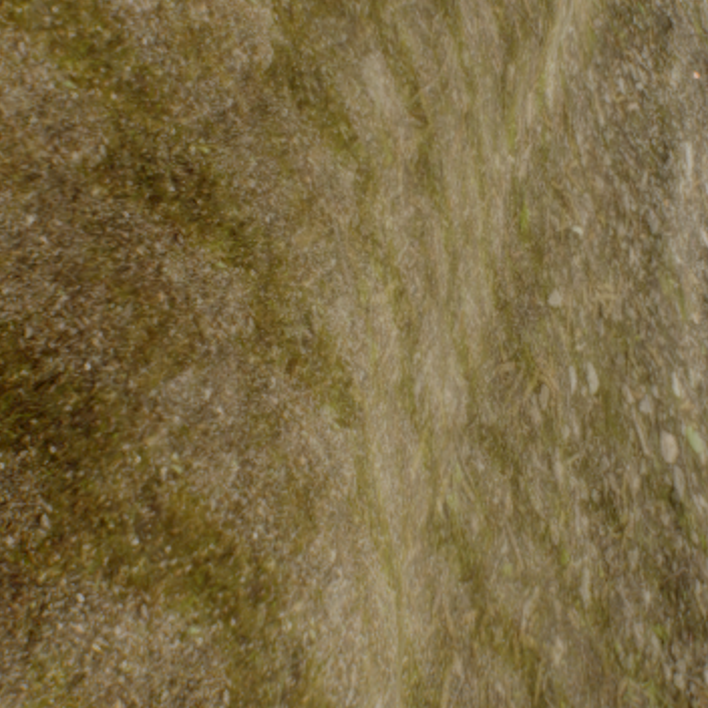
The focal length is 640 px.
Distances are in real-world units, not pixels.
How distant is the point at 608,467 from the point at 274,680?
646 inches

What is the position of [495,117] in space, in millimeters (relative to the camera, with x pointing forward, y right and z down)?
(17972, 4221, -7038)

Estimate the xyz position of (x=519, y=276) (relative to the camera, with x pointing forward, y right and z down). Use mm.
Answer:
(20109, 5420, -2521)

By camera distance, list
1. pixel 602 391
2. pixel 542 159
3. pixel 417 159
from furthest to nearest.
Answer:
pixel 602 391, pixel 542 159, pixel 417 159

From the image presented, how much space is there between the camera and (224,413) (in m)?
9.23

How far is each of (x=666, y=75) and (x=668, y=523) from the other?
2477cm

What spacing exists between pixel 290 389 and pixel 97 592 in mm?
3336

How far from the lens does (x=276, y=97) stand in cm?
1083

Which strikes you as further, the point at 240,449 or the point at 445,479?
the point at 445,479

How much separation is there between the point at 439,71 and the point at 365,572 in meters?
11.1

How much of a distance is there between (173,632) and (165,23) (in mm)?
8159

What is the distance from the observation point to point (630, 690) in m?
20.0

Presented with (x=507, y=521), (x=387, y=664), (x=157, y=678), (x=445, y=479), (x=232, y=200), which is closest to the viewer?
(x=157, y=678)

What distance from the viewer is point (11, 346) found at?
8.14 meters

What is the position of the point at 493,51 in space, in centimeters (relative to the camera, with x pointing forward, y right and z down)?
(1748, 409, -889)

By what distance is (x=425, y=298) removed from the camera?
14.0 m

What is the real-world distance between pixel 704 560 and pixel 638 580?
16.7 ft

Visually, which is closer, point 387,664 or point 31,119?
point 31,119

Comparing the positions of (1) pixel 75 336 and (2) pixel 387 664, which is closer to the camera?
(1) pixel 75 336

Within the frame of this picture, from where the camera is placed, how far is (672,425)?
85.3 feet

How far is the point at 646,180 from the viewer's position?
28720 mm

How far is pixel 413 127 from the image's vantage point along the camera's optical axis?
13.8 meters

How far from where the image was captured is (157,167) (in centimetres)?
942
